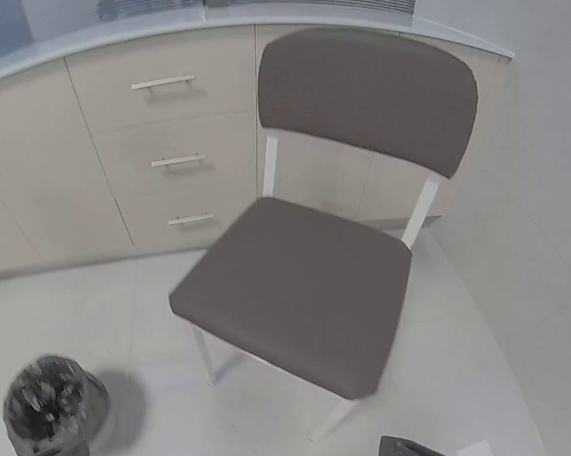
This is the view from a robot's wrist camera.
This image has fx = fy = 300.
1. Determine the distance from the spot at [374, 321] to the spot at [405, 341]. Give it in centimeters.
Around 57 centimeters
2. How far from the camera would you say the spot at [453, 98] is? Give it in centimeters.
Around 47 centimeters
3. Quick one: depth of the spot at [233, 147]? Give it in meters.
Around 0.86 meters
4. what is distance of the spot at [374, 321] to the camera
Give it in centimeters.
Around 49 centimeters
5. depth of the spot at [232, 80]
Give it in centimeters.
Around 73 centimeters
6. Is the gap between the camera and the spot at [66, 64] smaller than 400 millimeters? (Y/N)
N
